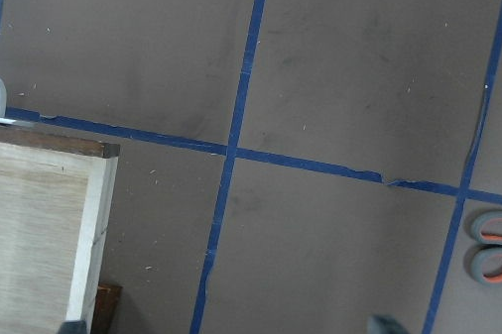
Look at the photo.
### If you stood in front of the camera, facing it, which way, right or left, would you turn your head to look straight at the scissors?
Left.

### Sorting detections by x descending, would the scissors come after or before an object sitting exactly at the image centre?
Before.

